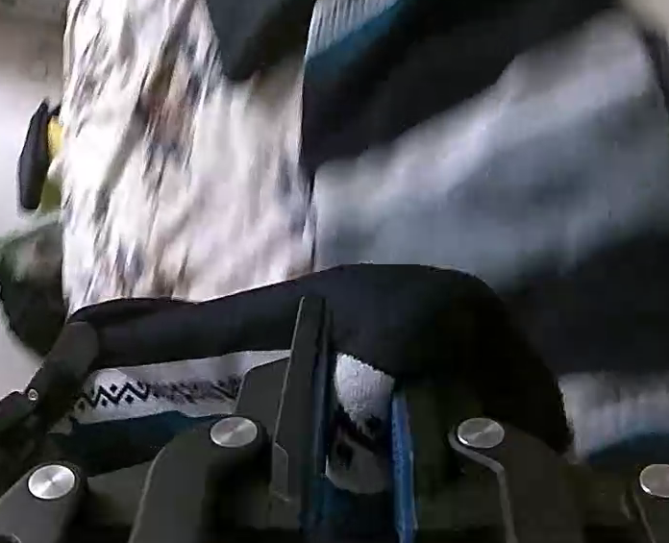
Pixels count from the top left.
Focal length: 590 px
camera range to pixel (147, 514):
65 mm.
camera range to pixel (472, 528):
68 mm.
camera range to pixel (38, 336):
1695 mm.
